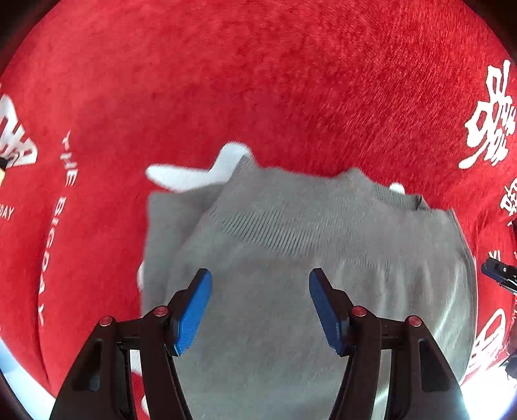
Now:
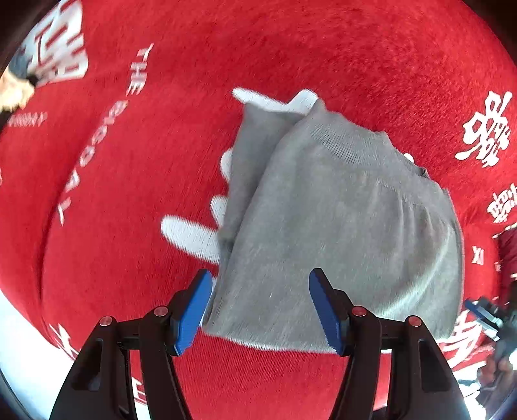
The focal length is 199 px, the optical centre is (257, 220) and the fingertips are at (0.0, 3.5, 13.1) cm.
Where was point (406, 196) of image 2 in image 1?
[390, 263]
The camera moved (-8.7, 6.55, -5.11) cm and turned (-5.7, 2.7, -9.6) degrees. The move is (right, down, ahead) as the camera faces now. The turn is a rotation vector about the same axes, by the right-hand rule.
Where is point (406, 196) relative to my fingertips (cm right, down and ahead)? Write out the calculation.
In image 1: (390, 263)
Lens distortion: too large to triangulate
Depth by eye ≈ 18.3 cm
Right of the camera ≈ 17.3 cm
Down from the camera ≈ -2.8 cm
From the fingertips = (right, down, depth) − fingertips = (17.3, -2.8, 18.3) − (0.0, 3.5, 13.1) = (17.3, -6.3, 5.2) cm
Between the fingers? no
